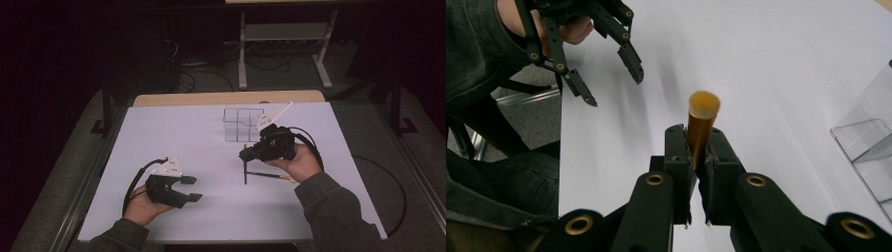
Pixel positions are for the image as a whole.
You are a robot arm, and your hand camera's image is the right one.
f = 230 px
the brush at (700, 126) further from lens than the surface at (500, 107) No
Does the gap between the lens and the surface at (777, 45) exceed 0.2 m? Yes
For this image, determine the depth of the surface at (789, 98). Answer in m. Around 0.284 m
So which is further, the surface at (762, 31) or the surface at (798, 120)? The surface at (762, 31)
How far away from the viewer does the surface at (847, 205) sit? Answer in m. Around 0.215 m
